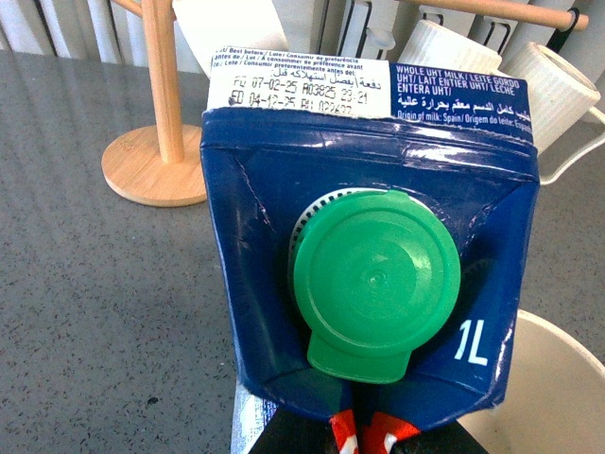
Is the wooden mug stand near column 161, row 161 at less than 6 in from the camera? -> No.
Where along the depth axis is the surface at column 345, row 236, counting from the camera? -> Approx. 2.6 in.
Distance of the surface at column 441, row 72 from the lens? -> Approx. 3.1 in.
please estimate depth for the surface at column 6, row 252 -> Approx. 10.7 in.
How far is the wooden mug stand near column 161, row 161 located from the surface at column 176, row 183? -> Approx. 1.4 in.
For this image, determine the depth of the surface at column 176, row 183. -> Approx. 13.4 in.
